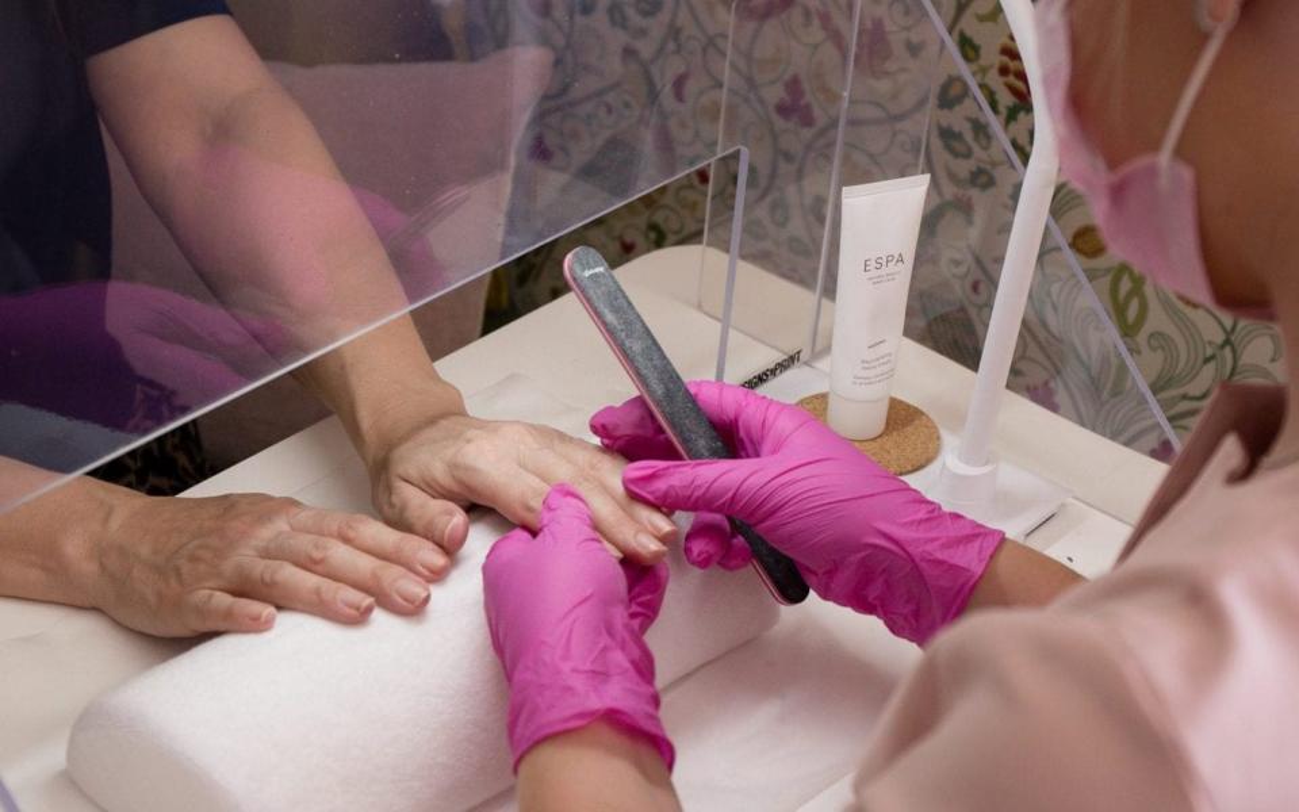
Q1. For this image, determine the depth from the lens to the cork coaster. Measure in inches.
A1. 44.1 in

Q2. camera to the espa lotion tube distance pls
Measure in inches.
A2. 42.5 in

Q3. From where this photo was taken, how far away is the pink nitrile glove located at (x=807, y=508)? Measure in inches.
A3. 37.5 in

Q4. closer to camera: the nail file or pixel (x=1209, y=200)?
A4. pixel (x=1209, y=200)

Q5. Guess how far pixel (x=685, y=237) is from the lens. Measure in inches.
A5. 46.8 in

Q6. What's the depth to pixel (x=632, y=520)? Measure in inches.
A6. 37.3 in

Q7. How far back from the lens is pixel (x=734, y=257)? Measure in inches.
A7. 44.8 in

